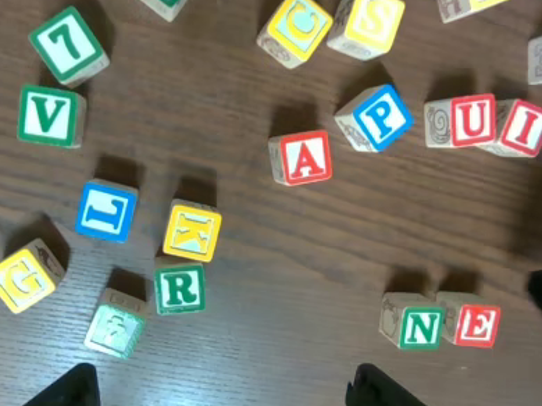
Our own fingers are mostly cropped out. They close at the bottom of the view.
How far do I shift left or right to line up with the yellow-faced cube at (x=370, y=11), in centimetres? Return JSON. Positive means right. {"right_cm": 8.7}
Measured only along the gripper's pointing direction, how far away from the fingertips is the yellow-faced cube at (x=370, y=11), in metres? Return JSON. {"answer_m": 0.218}
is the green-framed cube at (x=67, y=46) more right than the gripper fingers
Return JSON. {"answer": false}
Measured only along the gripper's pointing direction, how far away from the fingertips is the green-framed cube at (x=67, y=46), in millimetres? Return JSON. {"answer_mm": 191}
